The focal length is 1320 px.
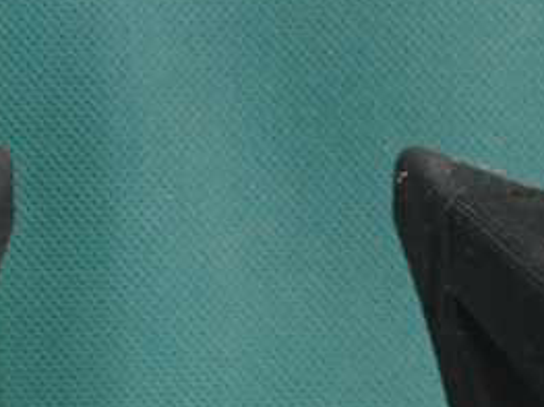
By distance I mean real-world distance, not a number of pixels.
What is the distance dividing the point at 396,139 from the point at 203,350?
0.048 metres

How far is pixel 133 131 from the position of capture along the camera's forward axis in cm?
22.2

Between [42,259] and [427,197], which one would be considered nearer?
[427,197]

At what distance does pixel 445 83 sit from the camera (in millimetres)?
225

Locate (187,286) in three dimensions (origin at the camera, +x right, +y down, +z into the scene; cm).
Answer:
(-1.4, 1.4, 22.4)

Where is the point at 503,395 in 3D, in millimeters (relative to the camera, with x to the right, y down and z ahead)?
(22, 19, 131)

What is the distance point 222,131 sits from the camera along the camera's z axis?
0.732ft

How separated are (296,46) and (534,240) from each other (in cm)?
10.5

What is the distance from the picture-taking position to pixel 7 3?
0.220 meters

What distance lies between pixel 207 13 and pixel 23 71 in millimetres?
33

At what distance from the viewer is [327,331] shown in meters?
0.225

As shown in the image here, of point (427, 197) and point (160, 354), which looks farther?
point (160, 354)

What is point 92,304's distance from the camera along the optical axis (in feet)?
0.730

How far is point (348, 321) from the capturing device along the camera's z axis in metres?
0.225

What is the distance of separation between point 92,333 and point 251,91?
49mm

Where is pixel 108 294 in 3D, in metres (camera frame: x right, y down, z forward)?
(-0.028, 0.015, 0.223)

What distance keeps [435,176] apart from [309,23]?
0.076 meters

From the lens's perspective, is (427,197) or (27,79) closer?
(427,197)

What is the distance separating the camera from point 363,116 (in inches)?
8.84

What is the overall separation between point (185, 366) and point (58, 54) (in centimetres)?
5.7

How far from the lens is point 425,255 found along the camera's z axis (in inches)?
6.00
